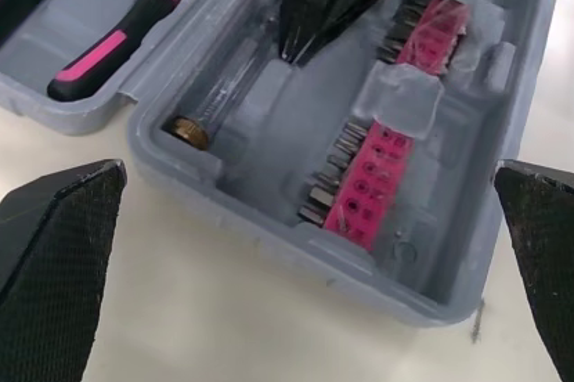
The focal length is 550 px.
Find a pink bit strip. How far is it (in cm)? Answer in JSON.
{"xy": [108, 46], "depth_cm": 18.2}
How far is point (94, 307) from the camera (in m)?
0.085
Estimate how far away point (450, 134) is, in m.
0.207
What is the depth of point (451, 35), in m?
0.221
